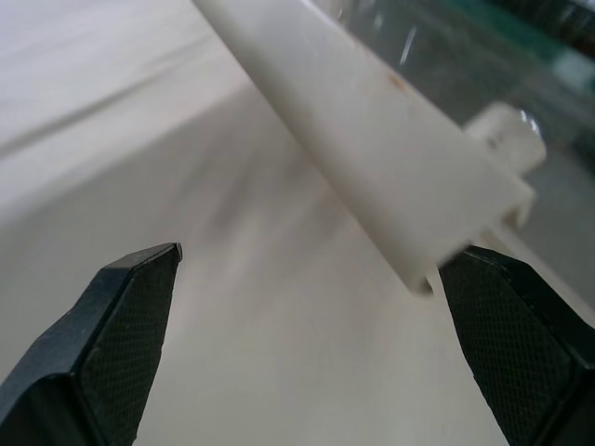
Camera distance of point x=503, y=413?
approx. 7.1cm
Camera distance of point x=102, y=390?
approx. 6.1cm
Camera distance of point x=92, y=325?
approx. 6.1cm
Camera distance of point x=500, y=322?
approx. 7.2cm
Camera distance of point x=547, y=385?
approx. 6.0cm
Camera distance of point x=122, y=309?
approx. 6.6cm
